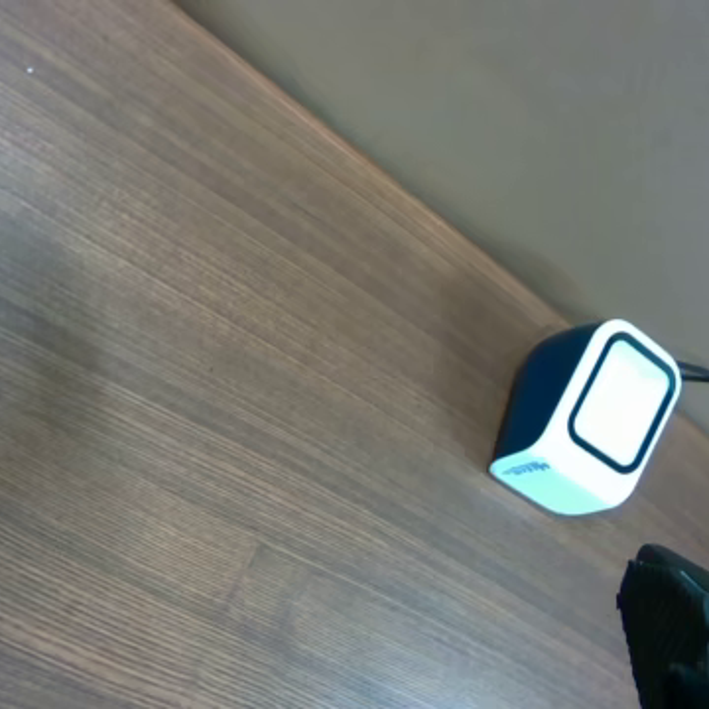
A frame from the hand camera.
how far do I still have to push forward to be even with the white-faced box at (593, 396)
(in cm) Just the number.
30.0
The white-faced box, relative to the gripper: left side or right side?
right
